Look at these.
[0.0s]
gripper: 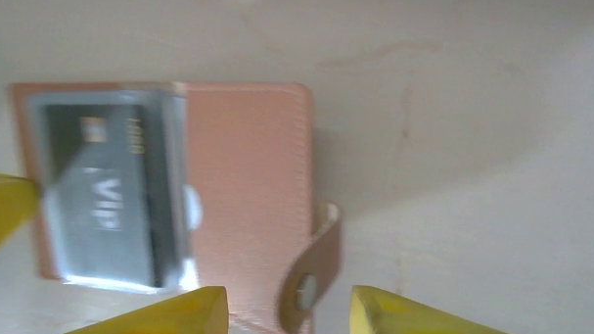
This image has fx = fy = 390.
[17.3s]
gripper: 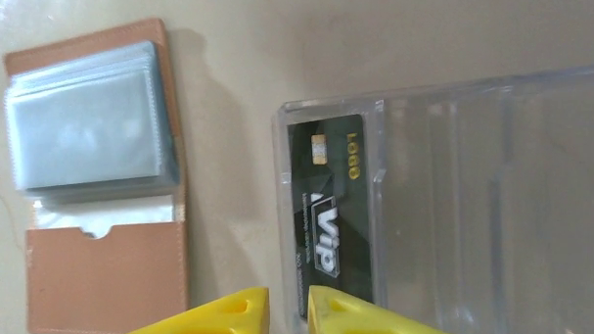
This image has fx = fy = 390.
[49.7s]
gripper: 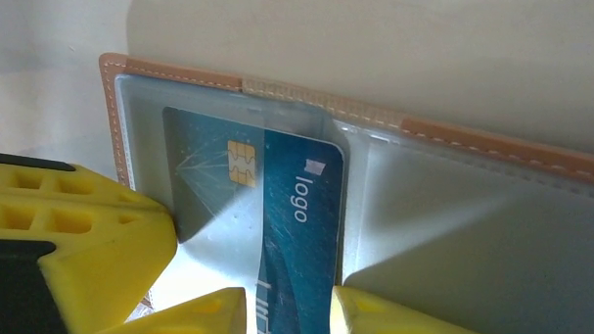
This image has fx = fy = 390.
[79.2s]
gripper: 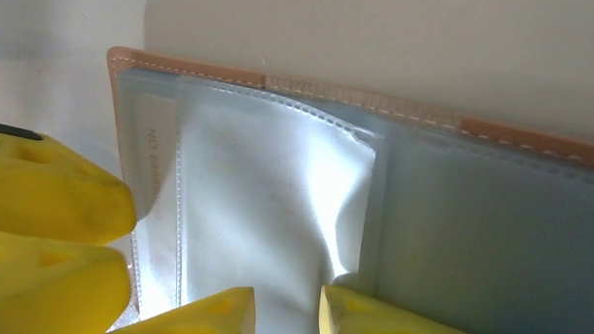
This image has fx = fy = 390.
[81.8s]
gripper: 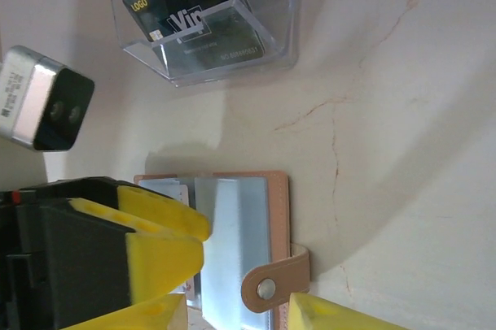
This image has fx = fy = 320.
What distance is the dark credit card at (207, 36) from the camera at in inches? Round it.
7 in.
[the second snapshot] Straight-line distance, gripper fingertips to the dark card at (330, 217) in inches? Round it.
2 in.
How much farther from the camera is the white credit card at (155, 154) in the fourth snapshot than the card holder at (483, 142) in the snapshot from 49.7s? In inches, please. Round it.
2 in.
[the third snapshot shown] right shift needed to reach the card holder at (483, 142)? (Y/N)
Y.
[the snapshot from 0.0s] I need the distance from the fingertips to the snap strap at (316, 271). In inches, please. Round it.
2 in.
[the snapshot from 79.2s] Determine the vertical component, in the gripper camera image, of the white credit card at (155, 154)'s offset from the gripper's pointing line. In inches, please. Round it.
Up 1 in.
